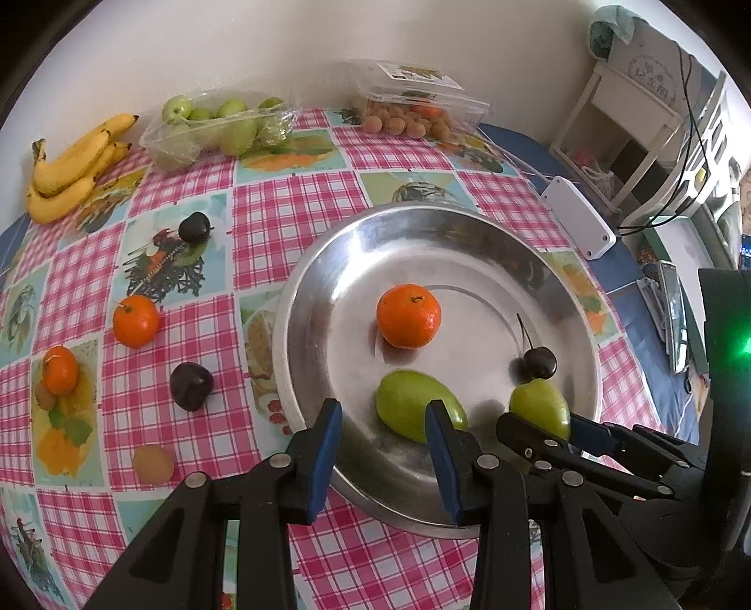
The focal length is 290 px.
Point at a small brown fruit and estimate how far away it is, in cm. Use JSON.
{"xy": [371, 125], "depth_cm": 30.7}
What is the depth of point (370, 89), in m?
0.24
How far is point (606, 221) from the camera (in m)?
0.39
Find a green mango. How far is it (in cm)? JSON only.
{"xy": [405, 392], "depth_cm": 15.5}
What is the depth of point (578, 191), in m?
0.29
